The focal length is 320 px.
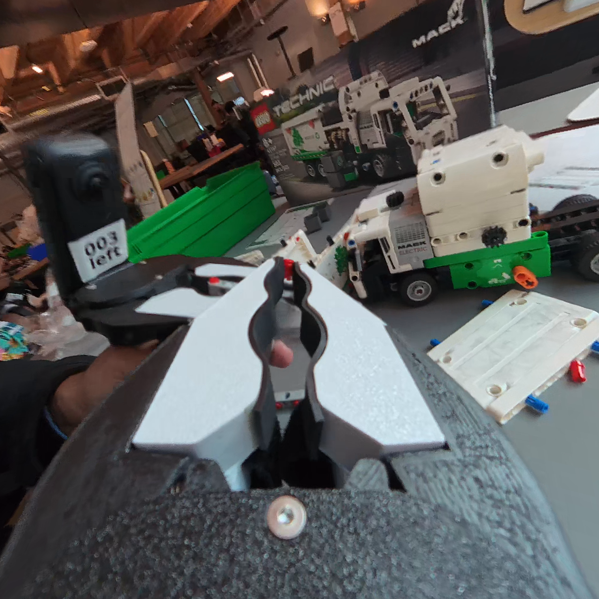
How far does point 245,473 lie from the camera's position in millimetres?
177

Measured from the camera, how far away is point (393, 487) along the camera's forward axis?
0.196 feet

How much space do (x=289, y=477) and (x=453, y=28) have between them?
47.0 centimetres

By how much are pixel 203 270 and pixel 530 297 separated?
0.212 metres

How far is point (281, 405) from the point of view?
0.232 metres

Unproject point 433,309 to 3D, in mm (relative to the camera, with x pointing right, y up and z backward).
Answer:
(103, -7, -248)

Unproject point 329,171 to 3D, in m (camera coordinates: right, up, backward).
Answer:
(0.050, 0.222, -0.544)

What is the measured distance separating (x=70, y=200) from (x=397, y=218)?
0.663 ft

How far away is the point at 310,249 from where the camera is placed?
355 mm

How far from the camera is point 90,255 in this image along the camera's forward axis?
197 millimetres

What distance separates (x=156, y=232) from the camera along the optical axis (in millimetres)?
488

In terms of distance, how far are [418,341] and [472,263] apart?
0.213 feet

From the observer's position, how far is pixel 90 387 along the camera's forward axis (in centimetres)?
20.7

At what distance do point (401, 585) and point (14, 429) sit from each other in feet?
1.034

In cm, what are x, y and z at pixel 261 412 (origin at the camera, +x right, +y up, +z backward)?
(-0.9, -2.5, -7.1)

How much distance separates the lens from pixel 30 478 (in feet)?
0.794

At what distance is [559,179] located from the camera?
11.92 inches

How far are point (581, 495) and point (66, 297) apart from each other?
0.946 feet
